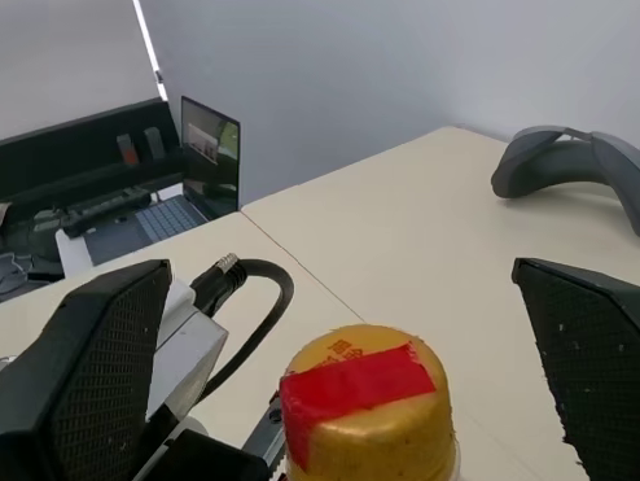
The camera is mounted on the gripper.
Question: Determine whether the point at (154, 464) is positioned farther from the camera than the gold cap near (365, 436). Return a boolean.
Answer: true

